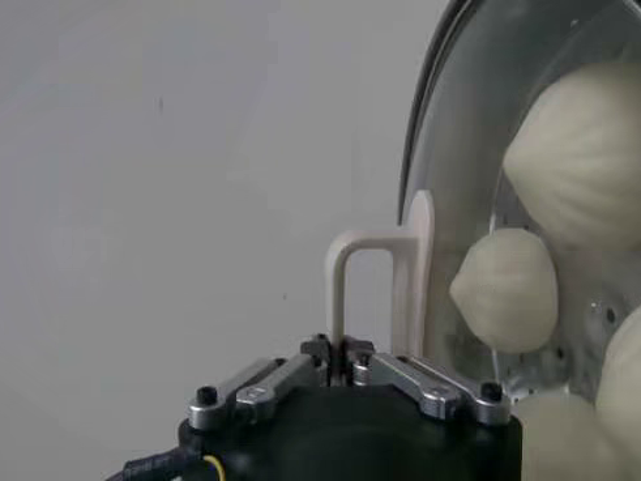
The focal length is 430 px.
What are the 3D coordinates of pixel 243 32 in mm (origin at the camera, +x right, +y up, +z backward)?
(-87, 233, -480)

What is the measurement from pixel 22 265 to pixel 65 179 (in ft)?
0.401

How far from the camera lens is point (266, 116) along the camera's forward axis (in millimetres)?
495

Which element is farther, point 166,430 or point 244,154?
point 166,430

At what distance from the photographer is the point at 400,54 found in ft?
1.604

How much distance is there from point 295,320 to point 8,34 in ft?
1.528

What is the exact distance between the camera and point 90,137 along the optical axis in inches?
19.44

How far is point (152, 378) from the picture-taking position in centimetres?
53.8

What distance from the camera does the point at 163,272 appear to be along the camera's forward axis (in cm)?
52.0

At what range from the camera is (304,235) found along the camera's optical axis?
51.6cm

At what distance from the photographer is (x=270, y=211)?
0.511 metres

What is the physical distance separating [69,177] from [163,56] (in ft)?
0.589

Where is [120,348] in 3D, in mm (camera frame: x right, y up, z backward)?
(-253, -136, -533)

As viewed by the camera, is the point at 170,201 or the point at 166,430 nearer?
the point at 170,201

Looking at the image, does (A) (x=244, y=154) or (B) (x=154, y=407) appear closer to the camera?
(A) (x=244, y=154)

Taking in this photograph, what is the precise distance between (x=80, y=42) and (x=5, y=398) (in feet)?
1.476

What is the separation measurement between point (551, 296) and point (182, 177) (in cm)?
40.2

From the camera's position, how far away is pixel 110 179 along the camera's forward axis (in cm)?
50.2

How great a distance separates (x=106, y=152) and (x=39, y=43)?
137 millimetres

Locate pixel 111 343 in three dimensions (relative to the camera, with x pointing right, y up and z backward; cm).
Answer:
(-26.4, -12.9, -53.2)

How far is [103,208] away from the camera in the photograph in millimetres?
507
